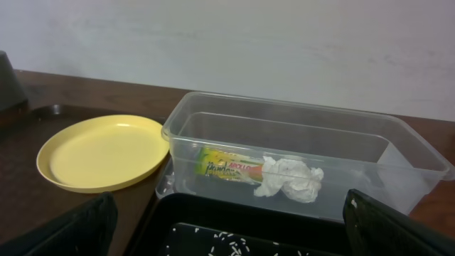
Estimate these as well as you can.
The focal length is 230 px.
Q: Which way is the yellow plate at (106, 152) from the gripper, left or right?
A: I'm going with left.
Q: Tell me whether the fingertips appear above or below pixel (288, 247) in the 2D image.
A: In the 2D image, the fingertips are above pixel (288, 247).
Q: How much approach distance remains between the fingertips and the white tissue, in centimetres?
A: 14.2 centimetres forward.
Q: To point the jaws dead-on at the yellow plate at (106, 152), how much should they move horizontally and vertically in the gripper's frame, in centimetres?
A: Shift 19.0 centimetres left and 11.8 centimetres down.
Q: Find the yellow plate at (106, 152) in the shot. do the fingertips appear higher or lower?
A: The fingertips are lower in the shot.
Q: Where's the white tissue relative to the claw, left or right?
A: Right, as far as I can tell.
